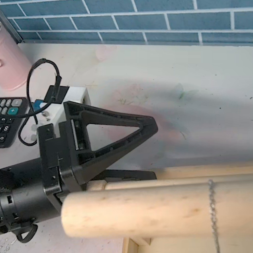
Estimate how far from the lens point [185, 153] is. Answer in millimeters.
398 mm
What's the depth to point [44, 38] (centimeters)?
75.7 cm
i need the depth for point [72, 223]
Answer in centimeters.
18.4 cm
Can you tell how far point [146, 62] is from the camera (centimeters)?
53.9 cm
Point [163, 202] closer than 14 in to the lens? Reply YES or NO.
YES
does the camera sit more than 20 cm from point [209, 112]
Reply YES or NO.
YES
